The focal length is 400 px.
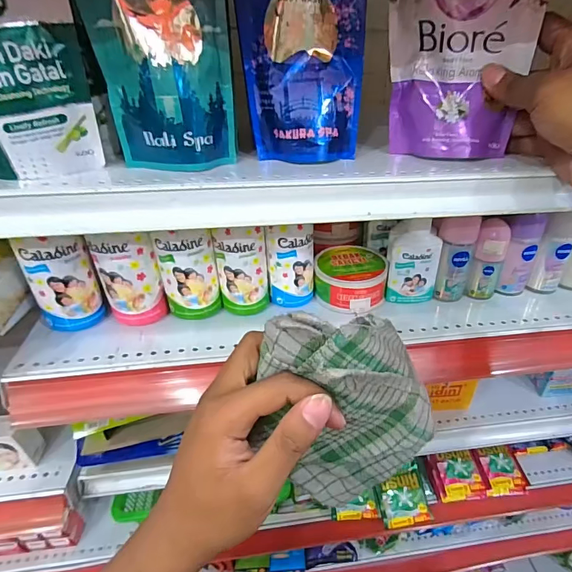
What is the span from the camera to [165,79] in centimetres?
30.7

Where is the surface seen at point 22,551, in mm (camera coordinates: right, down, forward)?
(-376, 386, 592)

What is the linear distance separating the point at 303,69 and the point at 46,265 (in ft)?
0.888

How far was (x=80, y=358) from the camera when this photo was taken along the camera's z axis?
385 mm

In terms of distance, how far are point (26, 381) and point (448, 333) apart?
1.285ft

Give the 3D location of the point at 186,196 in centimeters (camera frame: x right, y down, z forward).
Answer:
(-6.9, -6.2, 30.1)

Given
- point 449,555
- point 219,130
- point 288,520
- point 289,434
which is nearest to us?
point 289,434

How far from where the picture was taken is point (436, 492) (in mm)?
588

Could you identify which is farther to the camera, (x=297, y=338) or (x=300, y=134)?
(x=300, y=134)

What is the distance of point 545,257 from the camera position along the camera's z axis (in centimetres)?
42.3

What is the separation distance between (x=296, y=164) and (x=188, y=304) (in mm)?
170

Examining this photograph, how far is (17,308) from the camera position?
40.2 centimetres

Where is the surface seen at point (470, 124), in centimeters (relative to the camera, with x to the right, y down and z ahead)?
(15.5, -13.3, 33.4)

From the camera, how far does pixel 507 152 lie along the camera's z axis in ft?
1.175

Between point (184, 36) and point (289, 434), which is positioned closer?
point (289, 434)

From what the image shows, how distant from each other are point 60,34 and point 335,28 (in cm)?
18.9

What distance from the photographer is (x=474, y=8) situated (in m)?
0.303

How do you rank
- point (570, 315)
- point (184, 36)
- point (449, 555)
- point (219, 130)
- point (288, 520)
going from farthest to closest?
point (449, 555) > point (288, 520) > point (570, 315) > point (219, 130) > point (184, 36)

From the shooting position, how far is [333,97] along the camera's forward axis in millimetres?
333

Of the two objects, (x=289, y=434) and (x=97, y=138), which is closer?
(x=289, y=434)

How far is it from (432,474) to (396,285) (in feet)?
1.240

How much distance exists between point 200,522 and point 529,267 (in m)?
0.408

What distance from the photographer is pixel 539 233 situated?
1.308 feet
